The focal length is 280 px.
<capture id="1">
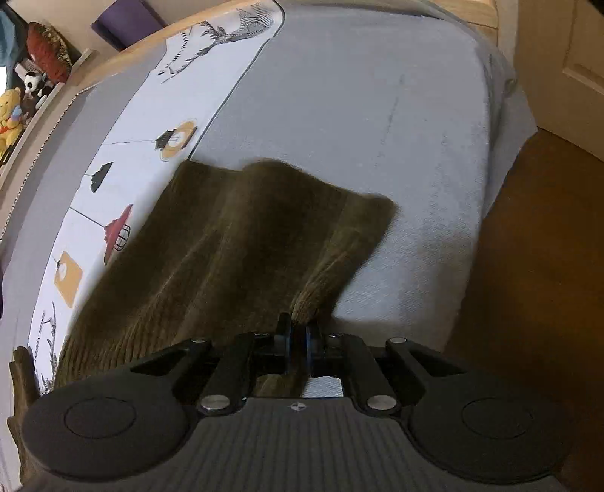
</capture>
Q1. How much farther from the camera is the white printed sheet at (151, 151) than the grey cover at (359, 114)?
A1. 107 mm

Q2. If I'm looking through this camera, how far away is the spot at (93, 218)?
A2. 328 mm

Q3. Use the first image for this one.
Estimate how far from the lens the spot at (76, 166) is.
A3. 450 mm

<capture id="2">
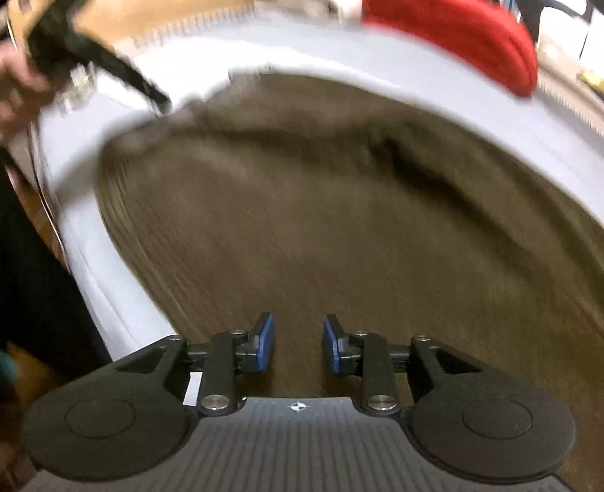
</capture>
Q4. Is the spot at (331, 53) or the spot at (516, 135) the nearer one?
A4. the spot at (516, 135)

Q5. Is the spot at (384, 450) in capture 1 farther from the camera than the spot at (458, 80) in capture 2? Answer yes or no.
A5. no

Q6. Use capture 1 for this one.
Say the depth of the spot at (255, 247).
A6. 168 mm

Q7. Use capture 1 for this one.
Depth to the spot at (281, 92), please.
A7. 255 mm

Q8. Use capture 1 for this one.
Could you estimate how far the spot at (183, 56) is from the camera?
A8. 403 mm

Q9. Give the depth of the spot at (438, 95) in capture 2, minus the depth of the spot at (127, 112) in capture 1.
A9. 67 mm

